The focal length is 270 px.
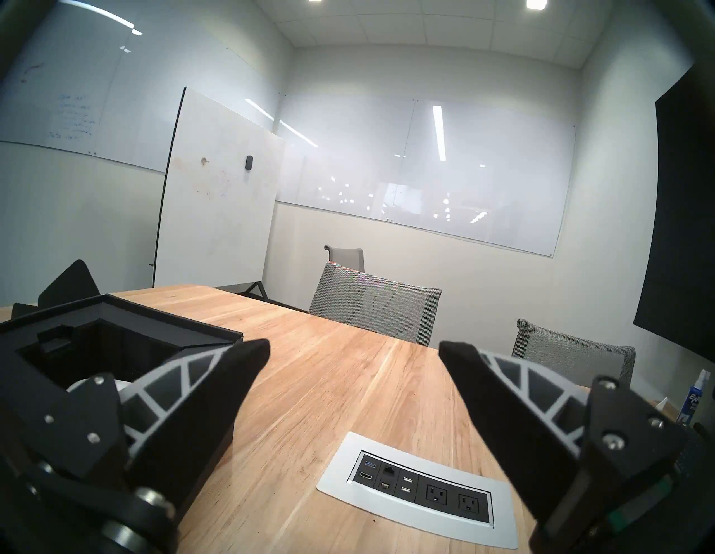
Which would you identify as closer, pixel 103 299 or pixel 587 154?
pixel 103 299

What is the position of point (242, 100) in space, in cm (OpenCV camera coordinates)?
(-105.5, -159.5, 238.3)

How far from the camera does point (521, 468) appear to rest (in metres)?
0.063

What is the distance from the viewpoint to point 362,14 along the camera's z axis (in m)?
2.128

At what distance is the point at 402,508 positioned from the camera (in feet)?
0.904

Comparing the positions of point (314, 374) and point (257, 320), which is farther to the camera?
point (257, 320)

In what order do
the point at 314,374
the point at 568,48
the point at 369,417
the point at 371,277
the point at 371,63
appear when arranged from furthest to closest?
the point at 371,63 > the point at 568,48 > the point at 371,277 > the point at 314,374 > the point at 369,417

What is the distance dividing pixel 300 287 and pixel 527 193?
2.366m

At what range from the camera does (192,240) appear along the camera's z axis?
1.982 metres

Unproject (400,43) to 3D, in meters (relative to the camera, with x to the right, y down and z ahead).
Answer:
(0.473, -2.272, 2.442)

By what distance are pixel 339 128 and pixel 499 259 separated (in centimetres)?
201.7

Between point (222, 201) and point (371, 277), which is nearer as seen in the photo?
point (371, 277)

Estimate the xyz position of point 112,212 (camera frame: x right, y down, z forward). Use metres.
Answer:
(-1.626, -0.384, 1.585)

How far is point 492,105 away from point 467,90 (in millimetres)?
277

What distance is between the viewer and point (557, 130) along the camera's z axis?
2.063m

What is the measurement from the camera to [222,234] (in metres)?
2.252

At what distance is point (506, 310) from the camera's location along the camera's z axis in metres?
2.284

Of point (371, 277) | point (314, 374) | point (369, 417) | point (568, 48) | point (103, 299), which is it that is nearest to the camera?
point (103, 299)

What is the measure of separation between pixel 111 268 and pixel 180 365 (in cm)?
226.6

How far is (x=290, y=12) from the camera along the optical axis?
221.7 centimetres

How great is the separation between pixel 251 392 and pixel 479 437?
0.403 meters

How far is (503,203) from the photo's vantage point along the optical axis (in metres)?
2.261

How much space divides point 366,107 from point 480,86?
43.20 inches
